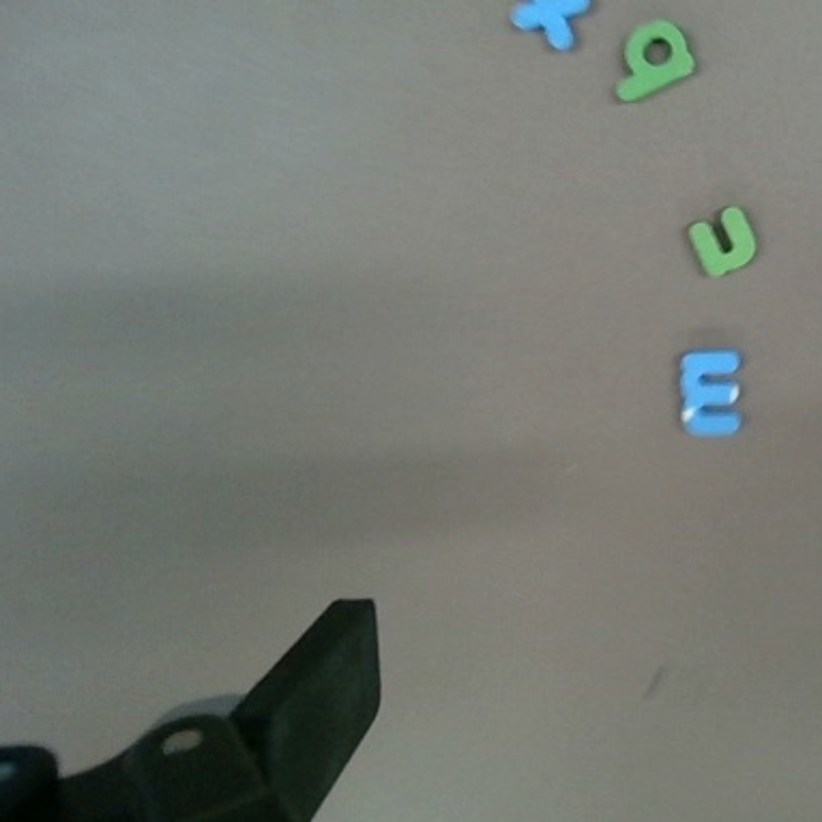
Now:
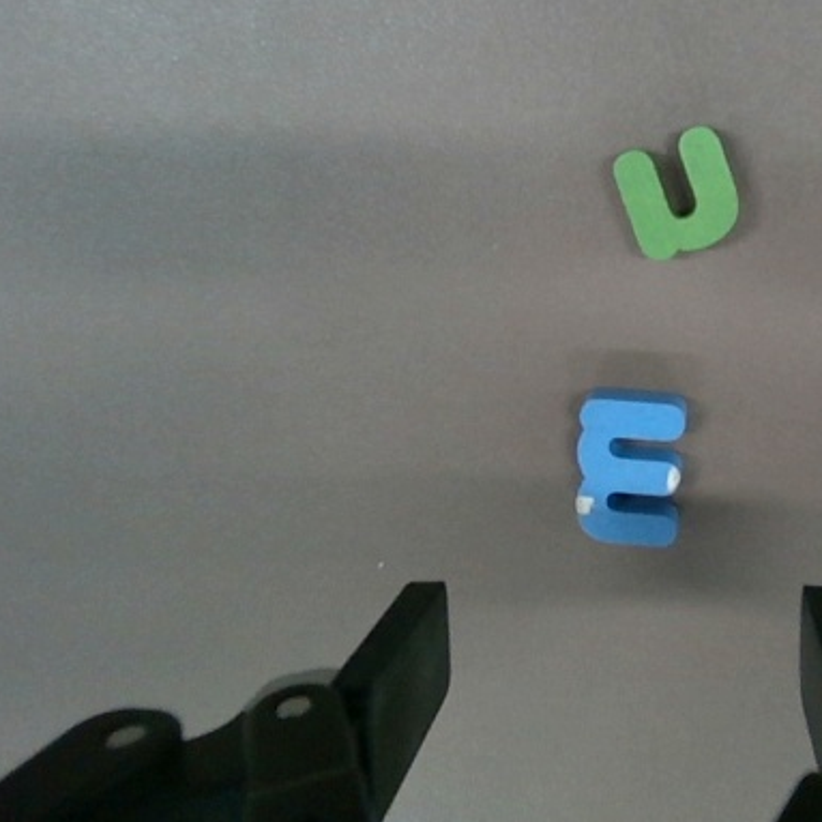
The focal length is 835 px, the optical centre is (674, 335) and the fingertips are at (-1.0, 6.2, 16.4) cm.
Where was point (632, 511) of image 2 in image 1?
[713, 415]
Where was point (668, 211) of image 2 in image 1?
[719, 251]
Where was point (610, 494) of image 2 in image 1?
[700, 407]
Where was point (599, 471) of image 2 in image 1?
[694, 393]
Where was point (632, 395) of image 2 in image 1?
[708, 351]
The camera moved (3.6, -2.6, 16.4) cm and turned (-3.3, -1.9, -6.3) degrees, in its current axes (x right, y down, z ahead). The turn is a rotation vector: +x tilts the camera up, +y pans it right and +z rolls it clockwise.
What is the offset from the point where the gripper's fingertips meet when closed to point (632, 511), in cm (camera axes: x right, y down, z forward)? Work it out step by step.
Match in image 1: (713, 415)
Lens distortion: small
With the camera's turn undone = (713, 415) rotated by (3.3, 1.9, 6.3) degrees = (734, 372)
Shift in y = 372 - 511 = -139 px
Pixels from centre = 372 - 335 = 37 px
Depth = (focal length * move down - pixels from centre * move ahead) / shift = (835 * (-2.6) - 37 * 16.4) / (-139) = (-2171 - 606.8) / (-139) = -2777.8 / (-139) = 20.0 cm
Right of the camera = (x - centre x) * depth / focal length = (632 - 674) * 20.0 / 835 = -1.0 cm
Down from the camera = (y - centre y) * depth / focal length = (511 - 335) * 20.0 / 835 = 4.2 cm
From the fingertips = (right, down, depth) - fingertips = (-1.0, 4.2, 20.0) - (-1.0, 6.2, 16.4) = (0.0, -2.0, 3.6) cm
Would the fingertips close on that exact spot? no
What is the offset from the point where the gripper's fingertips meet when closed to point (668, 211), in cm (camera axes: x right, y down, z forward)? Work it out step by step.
Match in image 1: (719, 251)
Lens distortion: small
With the camera's turn undone = (719, 251) rotated by (3.3, 1.9, 6.3) degrees = (759, 209)
Shift in x = 759 - 668 = 91 px
Pixels from centre = 759 - 674 = 85 px
Depth = (focal length * move right - pixels from centre * move ahead) / shift = (835 * 3.6 - 85 * 16.4) / 91 = (3006 - 1394) / 91 = 1612 / 91 = 17.7 cm
Right of the camera = (x - centre x) * depth / focal length = (668 - 674) * 17.7 / 835 = -0.1 cm
Down from the camera = (y - centre y) * depth / focal length = (211 - 335) * 17.7 / 835 = -2.6 cm
From the fingertips = (right, down, depth) - fingertips = (-0.1, -2.6, 17.7) - (-1.0, 6.2, 16.4) = (0.9, -8.8, 1.3) cm
Would the fingertips close on that exact spot? no
